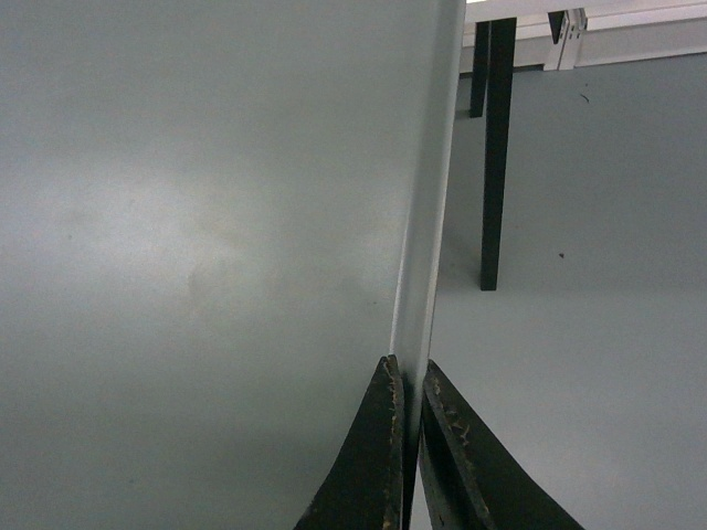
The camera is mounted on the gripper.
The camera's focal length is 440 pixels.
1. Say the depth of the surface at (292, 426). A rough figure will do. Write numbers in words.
eleven centimetres
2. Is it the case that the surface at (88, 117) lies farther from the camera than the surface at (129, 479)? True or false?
true
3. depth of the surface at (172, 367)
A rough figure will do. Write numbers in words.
eleven centimetres
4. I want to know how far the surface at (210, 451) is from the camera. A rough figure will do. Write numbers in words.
eleven centimetres
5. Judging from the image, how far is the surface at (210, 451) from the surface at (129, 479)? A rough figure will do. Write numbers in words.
two centimetres
